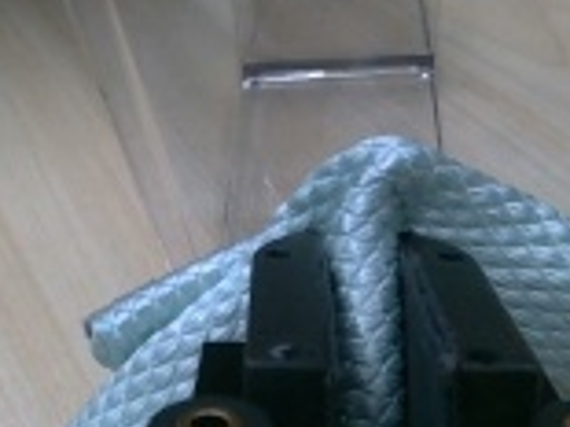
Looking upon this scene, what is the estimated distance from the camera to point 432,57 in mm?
201

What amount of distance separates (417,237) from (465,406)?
38 mm

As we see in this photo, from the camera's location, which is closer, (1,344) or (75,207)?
(1,344)

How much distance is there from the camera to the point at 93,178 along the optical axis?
0.186 metres

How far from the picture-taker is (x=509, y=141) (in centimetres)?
17.9

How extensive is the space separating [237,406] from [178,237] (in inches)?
4.09

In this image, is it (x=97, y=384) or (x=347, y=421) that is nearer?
(x=347, y=421)

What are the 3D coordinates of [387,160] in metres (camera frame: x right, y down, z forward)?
(0.014, -0.007, 0.110)

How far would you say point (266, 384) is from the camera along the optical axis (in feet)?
0.233

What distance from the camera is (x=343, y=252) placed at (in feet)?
0.326

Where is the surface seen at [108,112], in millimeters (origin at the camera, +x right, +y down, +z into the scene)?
(-44, -25, 201)

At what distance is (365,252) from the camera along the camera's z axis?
0.324ft

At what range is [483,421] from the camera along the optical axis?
6.9cm

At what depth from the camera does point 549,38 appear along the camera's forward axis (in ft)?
0.661

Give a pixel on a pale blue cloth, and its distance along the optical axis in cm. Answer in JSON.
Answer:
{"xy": [527, 296], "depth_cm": 10.8}

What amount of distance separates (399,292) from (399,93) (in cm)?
10.6

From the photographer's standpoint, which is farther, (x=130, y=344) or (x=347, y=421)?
(x=130, y=344)

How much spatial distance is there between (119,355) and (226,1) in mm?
137
